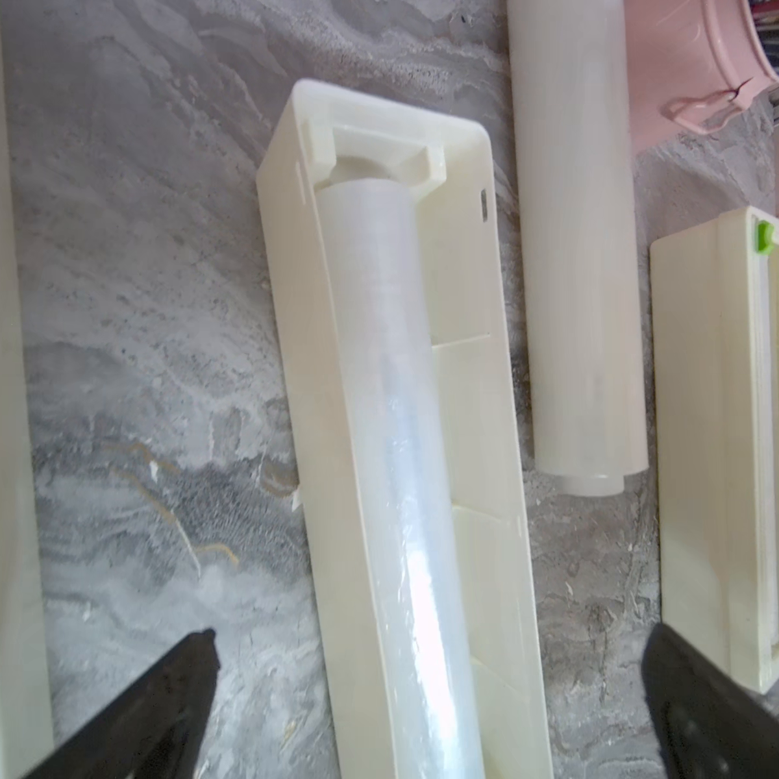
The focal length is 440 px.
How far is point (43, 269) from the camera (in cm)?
15.9
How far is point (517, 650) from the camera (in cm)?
20.7
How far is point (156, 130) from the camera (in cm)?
17.9
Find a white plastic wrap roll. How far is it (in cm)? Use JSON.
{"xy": [570, 60], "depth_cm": 24.5}
